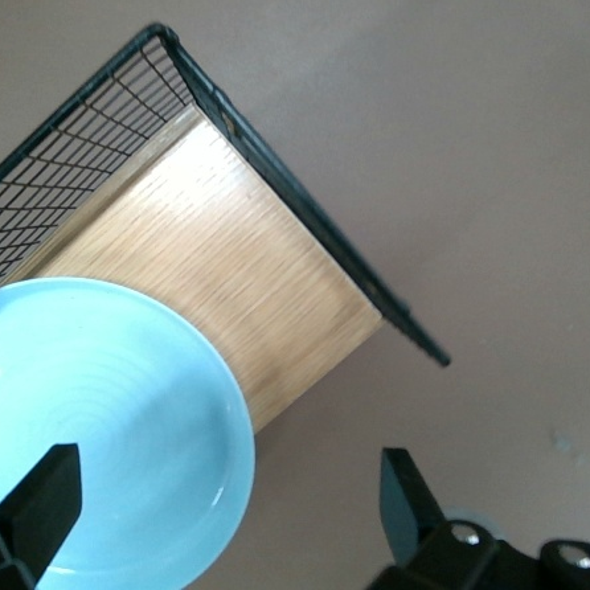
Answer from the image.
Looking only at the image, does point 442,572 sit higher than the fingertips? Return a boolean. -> False.
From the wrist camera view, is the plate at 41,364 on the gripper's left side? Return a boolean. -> True
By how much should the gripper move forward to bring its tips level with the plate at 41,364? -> About 10cm.
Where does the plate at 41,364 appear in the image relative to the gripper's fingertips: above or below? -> Above.
